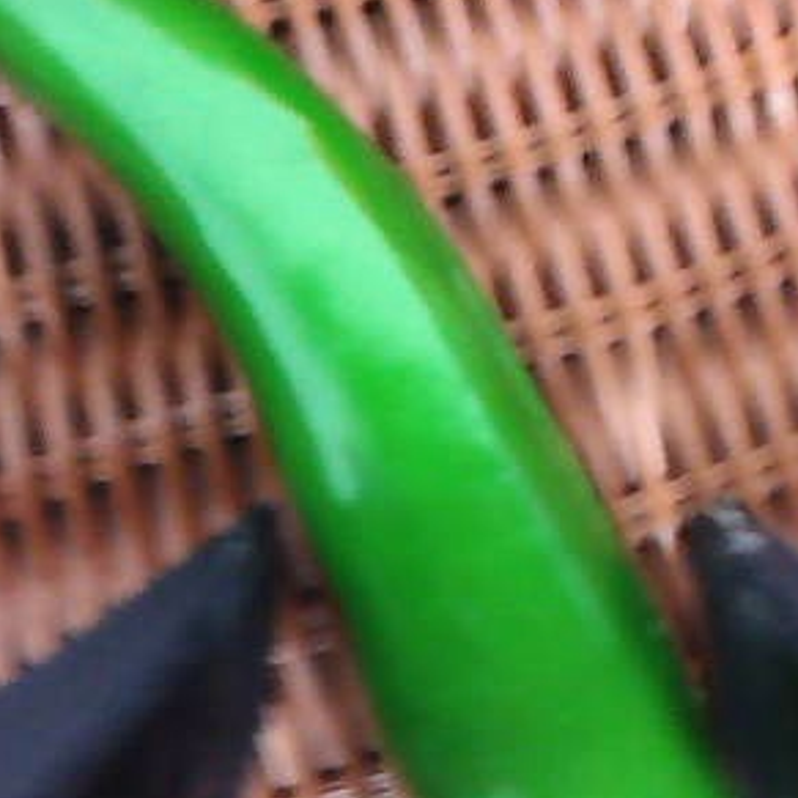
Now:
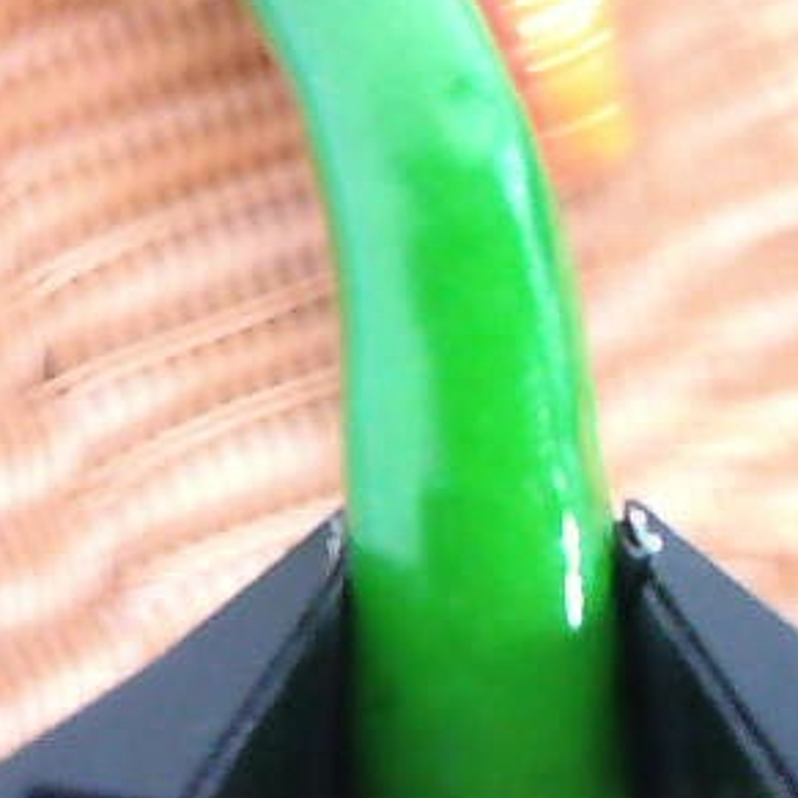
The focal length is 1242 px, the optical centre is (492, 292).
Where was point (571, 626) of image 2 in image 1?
moved
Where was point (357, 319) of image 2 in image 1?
moved
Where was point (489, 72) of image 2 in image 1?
moved
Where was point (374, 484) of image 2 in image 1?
moved
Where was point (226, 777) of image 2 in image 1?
on the gripper
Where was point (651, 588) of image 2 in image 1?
on the gripper
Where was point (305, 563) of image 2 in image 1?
on the gripper
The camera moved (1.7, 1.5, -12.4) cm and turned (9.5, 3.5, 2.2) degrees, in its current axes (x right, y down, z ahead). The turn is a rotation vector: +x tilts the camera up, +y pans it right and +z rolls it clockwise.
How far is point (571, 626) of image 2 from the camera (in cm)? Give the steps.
Match in image 1: it moved, so can't triangulate
Depth by eye ~ 10.4 cm
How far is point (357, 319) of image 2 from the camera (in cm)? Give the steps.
Match in image 1: it moved, so can't triangulate
Depth by eye ~ 11.1 cm
